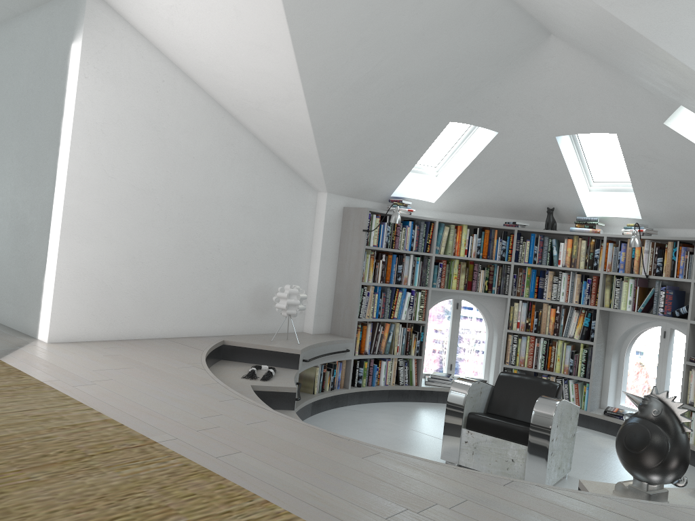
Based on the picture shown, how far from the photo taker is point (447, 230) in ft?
22.3

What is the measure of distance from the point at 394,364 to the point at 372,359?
0.29m

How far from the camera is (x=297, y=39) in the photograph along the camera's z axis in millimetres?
4092

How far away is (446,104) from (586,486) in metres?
3.48

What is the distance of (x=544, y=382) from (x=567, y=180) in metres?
2.41

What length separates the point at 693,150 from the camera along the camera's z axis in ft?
16.5

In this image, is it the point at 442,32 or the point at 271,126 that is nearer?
the point at 442,32

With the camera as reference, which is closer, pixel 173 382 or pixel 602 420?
pixel 173 382

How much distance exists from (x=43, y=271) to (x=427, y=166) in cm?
410

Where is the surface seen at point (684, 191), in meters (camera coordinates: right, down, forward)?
(3.15, -0.48, 5.62)

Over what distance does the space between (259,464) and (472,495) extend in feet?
2.74

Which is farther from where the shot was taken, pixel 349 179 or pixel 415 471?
pixel 349 179

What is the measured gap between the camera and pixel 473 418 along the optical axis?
4613 millimetres

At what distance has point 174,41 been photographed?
4.65m

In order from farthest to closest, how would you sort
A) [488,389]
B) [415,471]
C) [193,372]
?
[488,389], [193,372], [415,471]

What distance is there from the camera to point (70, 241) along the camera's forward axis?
4.41 metres

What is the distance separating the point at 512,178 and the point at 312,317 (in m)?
2.62

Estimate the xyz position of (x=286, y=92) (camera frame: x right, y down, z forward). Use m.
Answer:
(-0.48, -1.18, 4.73)

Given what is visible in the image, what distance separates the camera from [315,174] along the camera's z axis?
19.5 ft

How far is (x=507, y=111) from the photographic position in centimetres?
574

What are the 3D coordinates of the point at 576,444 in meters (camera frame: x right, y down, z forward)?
(2.16, 1.91, 5.69)

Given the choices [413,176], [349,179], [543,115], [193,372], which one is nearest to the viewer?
[193,372]

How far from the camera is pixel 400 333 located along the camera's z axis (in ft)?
21.8
